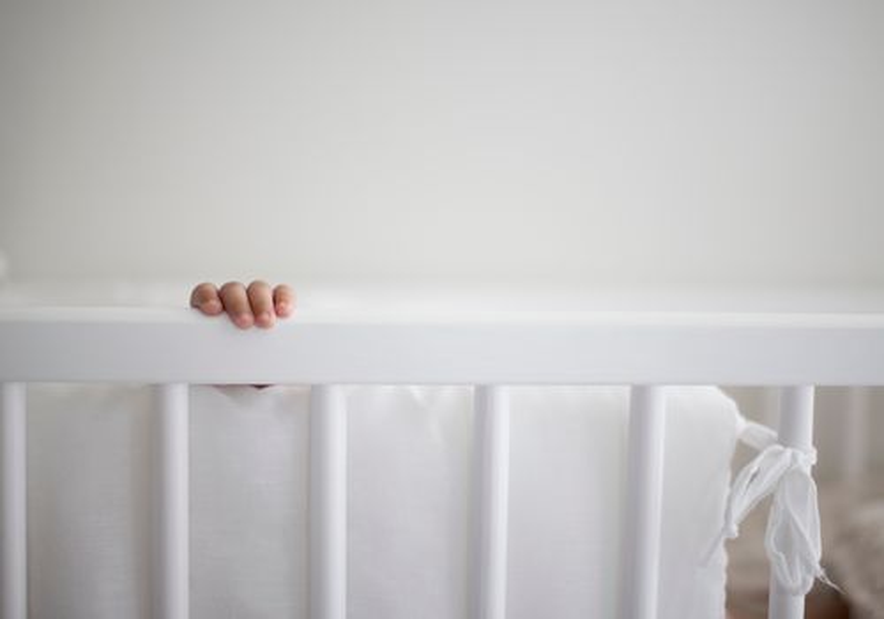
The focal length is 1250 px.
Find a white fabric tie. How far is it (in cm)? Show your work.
Position in the image: (784, 515)
Edges: (755, 425), (803, 595)
Size in pixels = √((803 - 755)² + (595 - 425)²) = 177 px
Real size ≈ 8.5 cm
Distance = focal length · real size / size in pixels = 1250 · 8.5 / 177 = 60.0 cm
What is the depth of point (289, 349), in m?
0.577
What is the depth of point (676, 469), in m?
0.618
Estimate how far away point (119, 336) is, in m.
0.574
